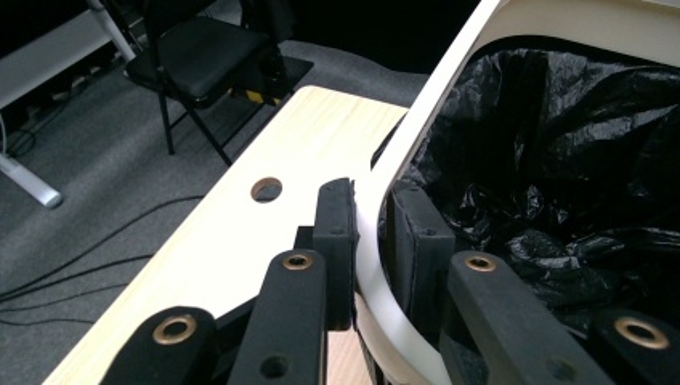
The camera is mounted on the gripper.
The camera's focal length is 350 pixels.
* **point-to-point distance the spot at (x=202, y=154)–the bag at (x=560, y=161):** 151.1 centimetres
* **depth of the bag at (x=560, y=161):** 18.6 centimetres
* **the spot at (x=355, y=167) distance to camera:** 54.4 centimetres
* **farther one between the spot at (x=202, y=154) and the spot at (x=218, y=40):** the spot at (x=202, y=154)
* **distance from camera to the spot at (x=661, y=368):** 4.8 centimetres
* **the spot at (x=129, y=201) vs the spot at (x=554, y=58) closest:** the spot at (x=554, y=58)
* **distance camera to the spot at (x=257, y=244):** 48.3 centimetres
